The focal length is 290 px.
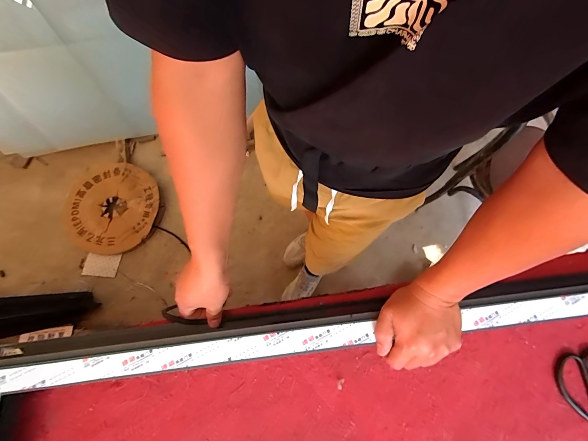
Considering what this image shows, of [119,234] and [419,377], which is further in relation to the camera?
[119,234]

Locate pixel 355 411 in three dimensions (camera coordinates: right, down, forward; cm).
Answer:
(10.0, 30.9, 47.6)

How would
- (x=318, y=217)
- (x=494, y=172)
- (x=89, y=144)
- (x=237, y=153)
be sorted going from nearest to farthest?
(x=237, y=153) → (x=318, y=217) → (x=494, y=172) → (x=89, y=144)

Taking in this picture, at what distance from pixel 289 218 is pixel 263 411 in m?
1.06

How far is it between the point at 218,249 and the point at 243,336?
0.15 meters

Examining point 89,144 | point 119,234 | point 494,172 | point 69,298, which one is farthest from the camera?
point 89,144

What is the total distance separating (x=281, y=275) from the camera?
141.8 centimetres

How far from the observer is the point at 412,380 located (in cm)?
49.4

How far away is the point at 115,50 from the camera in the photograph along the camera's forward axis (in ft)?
4.86

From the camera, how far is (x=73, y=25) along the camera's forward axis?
3.962 feet

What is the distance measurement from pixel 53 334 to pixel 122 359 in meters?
1.27

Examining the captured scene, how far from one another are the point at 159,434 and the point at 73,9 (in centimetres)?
154.5

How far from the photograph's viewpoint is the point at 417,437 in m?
0.47

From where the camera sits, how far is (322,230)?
0.75 metres

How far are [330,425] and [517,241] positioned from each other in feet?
1.29

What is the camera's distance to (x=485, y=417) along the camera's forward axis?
0.48m

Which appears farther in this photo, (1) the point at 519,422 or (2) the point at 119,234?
(2) the point at 119,234

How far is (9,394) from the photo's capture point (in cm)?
43.5

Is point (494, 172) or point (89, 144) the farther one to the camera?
point (89, 144)

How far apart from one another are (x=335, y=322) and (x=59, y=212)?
5.673 ft

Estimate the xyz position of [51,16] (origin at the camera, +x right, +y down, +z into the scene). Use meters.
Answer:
(-0.918, -0.772, 1.113)

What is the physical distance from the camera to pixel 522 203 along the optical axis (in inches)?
11.16

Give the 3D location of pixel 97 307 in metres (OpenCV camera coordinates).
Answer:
(-0.910, 0.403, 1.361)
